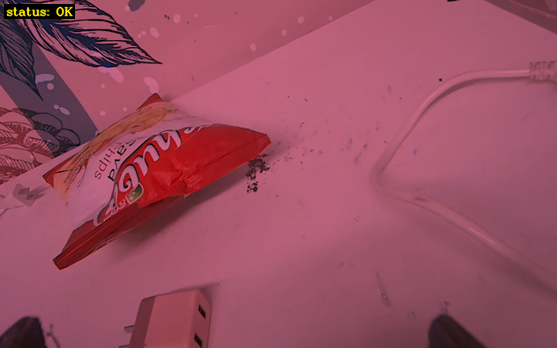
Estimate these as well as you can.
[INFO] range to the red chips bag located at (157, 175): 0.304 m
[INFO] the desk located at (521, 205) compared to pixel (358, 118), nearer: The desk located at (521, 205)
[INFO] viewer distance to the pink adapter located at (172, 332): 0.253 m
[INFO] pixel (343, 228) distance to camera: 0.292 m
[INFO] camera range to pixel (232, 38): 0.548 m
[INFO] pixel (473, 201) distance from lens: 0.270 m
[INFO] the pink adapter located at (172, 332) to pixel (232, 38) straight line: 0.407 m
